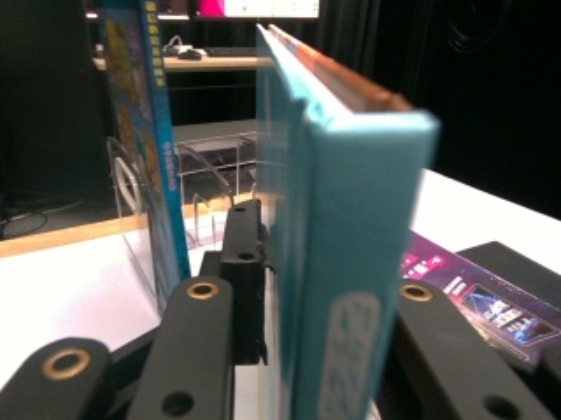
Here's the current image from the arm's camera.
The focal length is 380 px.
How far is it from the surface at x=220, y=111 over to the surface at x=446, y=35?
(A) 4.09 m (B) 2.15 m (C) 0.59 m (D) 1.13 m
D
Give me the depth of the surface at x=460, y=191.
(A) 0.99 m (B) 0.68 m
B
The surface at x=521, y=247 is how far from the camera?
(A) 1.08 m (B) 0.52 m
B
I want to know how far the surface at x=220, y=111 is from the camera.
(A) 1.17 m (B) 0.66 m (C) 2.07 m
C
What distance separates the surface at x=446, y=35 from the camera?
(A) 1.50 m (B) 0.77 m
A
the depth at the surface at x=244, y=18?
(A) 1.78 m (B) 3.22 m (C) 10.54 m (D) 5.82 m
A
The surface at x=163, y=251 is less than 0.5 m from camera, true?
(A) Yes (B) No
A
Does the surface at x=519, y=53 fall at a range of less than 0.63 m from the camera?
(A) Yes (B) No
B
